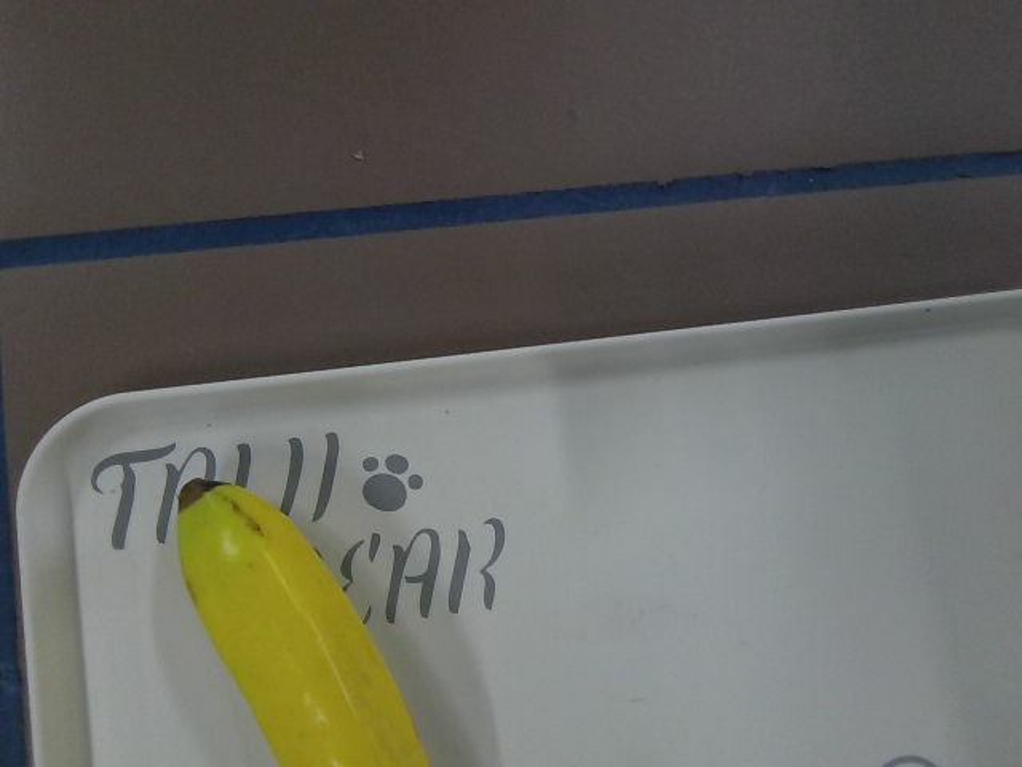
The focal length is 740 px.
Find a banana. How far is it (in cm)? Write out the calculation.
Position in the image: (299, 654)
Edges: (228, 667), (348, 601)
Apparent span = sqrt((348 - 228)^2 + (667 - 601)^2) = 137 px
Real span ≈ 3.7 cm
Distance = focal length * real span / apparent span = 740 * 3.7 / 137 = 20.0 cm
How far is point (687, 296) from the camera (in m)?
0.268
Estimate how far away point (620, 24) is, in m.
0.278
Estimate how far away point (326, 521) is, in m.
0.245
